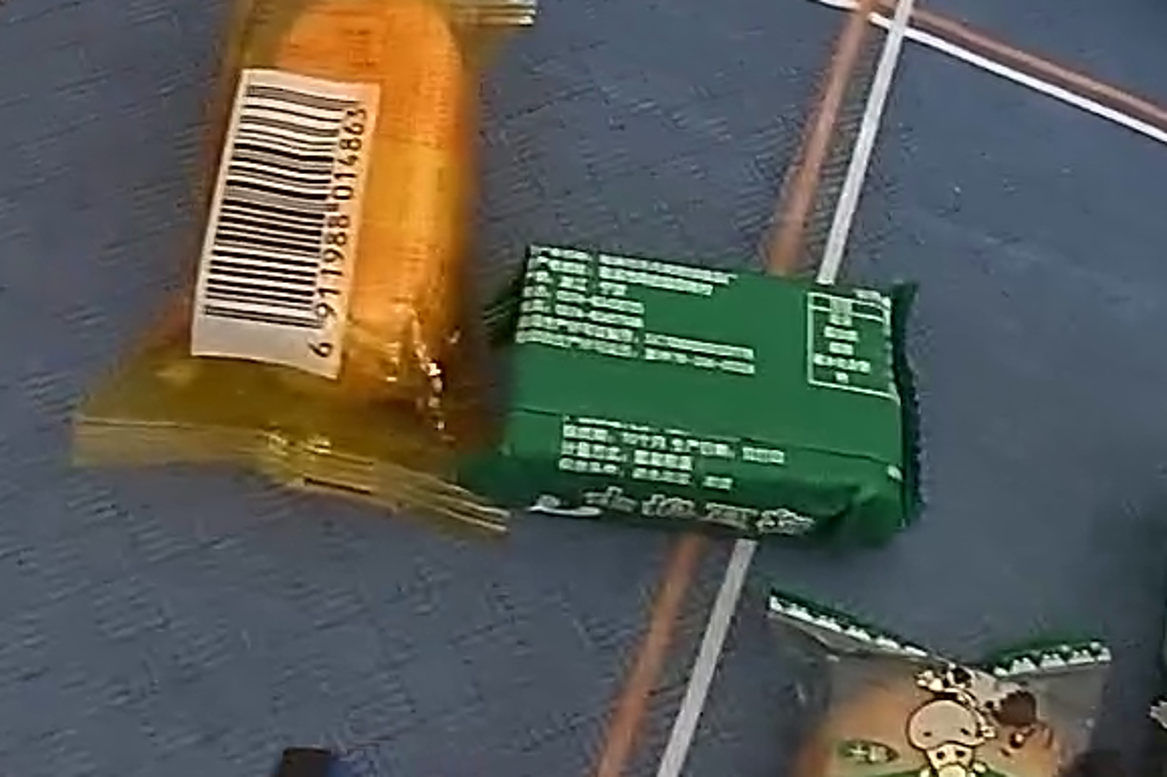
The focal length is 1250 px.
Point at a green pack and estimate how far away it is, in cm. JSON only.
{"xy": [663, 390], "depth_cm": 20.7}
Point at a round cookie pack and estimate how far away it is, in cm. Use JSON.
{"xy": [921, 773], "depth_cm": 19.5}
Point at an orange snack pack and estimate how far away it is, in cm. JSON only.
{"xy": [303, 354], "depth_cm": 19.2}
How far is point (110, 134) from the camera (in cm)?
23.2
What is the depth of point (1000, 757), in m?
0.198
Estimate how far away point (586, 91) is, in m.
0.255
